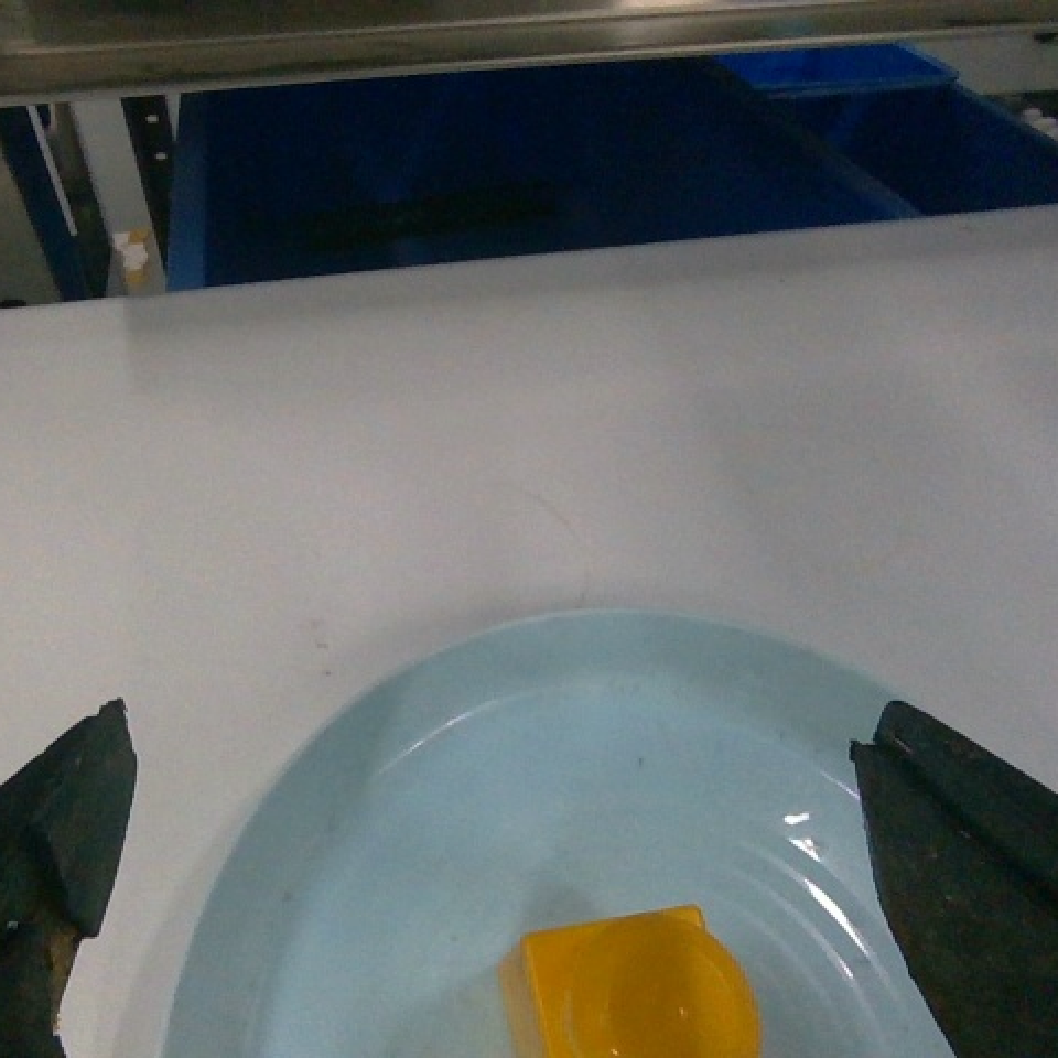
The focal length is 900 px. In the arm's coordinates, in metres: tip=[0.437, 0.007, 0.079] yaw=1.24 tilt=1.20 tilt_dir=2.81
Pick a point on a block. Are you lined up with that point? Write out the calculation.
Block: pixel (635, 995)
Going straight down, the gripper lands at: (462, 963)
Offset right in the picture ≈ 0.022 m
Offset up in the picture ≈ -0.018 m
Picture right, in the arm's axes = (cos(yaw), sin(yaw)) = (cos(1.24), sin(1.24)) = (0.325, 0.946)
Picture up, in the arm's axes = (-sin(yaw), cos(yaw)) = (-0.946, 0.325)
Move = offset right * picture right + offset up * picture up = 0.022 * (0.325, 0.946) + (-0.018) * (-0.946, 0.325) = (0.024, 0.015) m
Goal = tip + move = (0.437, 0.007) + (0.024, 0.015) = (0.461, 0.022) m
Distance to move = sqrt(0.024^2 + 0.015^2) = 0.028 m
Lined up (within 0.02 m)? 0.028 >= 0.02, so no
